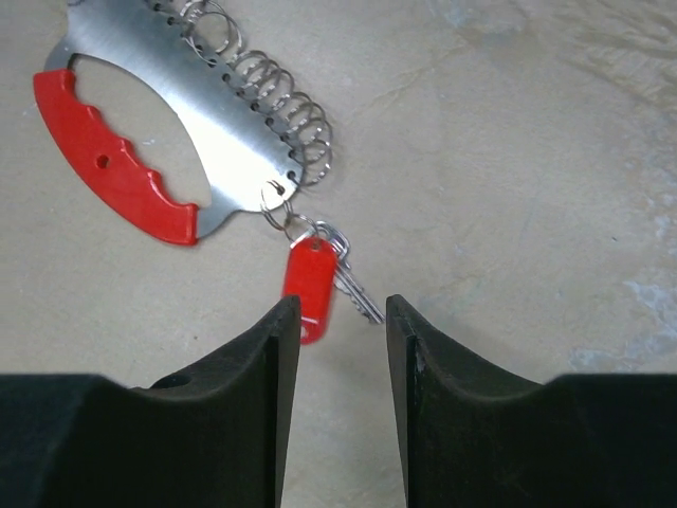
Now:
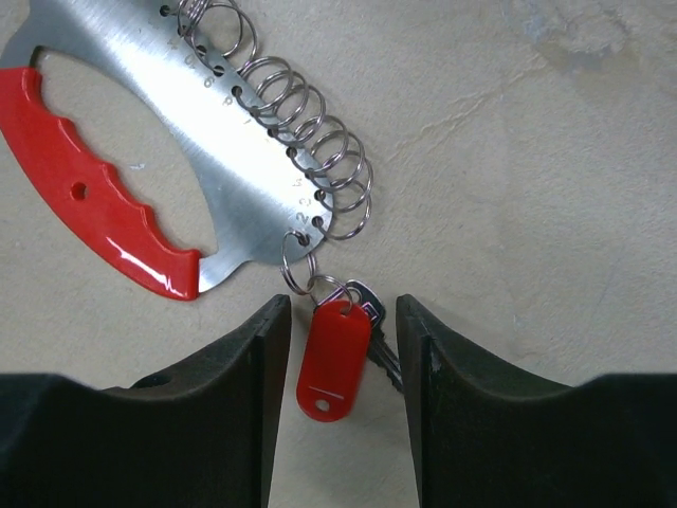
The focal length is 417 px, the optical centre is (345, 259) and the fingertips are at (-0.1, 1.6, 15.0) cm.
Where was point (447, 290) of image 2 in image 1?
[399, 226]
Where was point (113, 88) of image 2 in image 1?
[131, 82]
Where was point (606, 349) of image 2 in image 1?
[534, 268]
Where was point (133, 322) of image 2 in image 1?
[144, 269]
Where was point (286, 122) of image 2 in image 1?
[263, 97]
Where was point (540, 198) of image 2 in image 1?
[469, 147]
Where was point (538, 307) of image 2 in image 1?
[475, 236]
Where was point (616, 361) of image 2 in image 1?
[542, 278]
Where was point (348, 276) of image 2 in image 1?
[317, 218]
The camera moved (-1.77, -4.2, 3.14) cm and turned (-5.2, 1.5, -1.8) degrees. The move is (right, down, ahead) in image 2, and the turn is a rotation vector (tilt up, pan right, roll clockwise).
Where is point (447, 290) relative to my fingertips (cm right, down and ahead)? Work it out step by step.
Match in image 1: (399, 226)
Lens distortion: small
Corrected for the turn = (399, 226) rotated by (5.2, -1.5, 1.8) degrees = (390, 189)
Shift in y = 189 - 290 = -101 px
Pixels from centre = 189 - 259 = -70 px
Depth = (focal length · move down - pixels from centre · move ahead) / shift = (417 · (-4.2) - (-70) · 3.14) / (-101) = (-1751.4 - (-219.8)) / (-101) = -1531.6 / (-101) = 15.2 cm
Right of the camera = (x - centre x) · depth / focal length = (447 - 345) · 15.2 / 417 = 3.7 cm
Down from the camera = (y - centre y) · depth / focal length = (290 - 259) · 15.2 / 417 = 1.1 cm
From the fingertips = (right, down, depth) - fingertips = (3.7, 1.1, 15.2) - (-0.1, 1.6, 15.0) = (3.8, -0.5, 0.2) cm
If I closed now, would that point be between the fingertips? maybe
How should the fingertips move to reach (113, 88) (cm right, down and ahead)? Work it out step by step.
Match in image 1: (131, 82)
Lens distortion: small
Corrected for the turn = (131, 82) rotated by (5.2, -1.5, 1.8) degrees = (113, 25)
Shift in y = 25 - 88 = -63 px
Pixels from centre = 25 - 259 = -234 px
Depth = (focal length · move down - pixels from centre · move ahead) / shift = (417 · (-4.2) - (-234) · 3.14) / (-63) = (-1751.4 - (-734.76)) / (-63) = -1016.64 / (-63) = 16.1 cm
Right of the camera = (x - centre x) · depth / focal length = (113 - 345) · 16.1 / 417 = -9.0 cm
Down from the camera = (y - centre y) · depth / focal length = (88 - 259) · 16.1 / 417 = -6.6 cm
From the fingertips = (right, down, depth) - fingertips = (-9.0, -6.6, 16.1) - (-0.1, 1.6, 15.0) = (-8.9, -8.2, 1.1) cm
If I closed now, would that point be between the fingertips? no
